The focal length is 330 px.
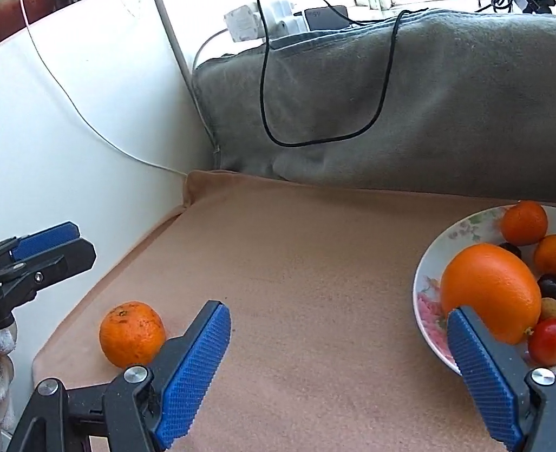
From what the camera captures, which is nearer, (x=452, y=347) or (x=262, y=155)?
(x=452, y=347)

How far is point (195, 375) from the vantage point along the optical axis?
8.8 cm

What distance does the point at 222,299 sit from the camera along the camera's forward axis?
0.344 metres

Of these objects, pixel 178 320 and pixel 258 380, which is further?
pixel 178 320

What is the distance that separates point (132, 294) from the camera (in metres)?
0.406

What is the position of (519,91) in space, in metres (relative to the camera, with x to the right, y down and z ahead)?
(0.185, -0.108, 0.195)

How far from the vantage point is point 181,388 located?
79 millimetres

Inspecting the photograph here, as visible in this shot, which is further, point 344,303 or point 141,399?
point 344,303

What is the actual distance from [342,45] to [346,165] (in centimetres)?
13.2

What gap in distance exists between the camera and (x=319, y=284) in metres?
0.309

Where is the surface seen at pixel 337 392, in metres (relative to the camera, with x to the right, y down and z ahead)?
(0.039, 0.120, 0.217)

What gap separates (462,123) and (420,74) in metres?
0.058

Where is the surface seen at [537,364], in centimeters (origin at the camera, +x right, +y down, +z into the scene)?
(15.8, 9.0, 14.9)

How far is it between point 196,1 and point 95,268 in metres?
0.456

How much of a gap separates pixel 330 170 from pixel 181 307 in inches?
9.15

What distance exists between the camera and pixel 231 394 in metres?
0.245

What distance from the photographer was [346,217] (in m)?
0.370

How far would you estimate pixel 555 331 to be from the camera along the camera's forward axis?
14.0 cm

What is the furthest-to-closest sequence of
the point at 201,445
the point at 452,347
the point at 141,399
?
the point at 201,445 > the point at 452,347 > the point at 141,399

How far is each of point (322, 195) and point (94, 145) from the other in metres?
0.334

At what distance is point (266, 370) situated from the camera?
0.254 metres

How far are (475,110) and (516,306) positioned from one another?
0.165 m

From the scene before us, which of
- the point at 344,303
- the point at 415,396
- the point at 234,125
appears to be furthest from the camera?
the point at 234,125
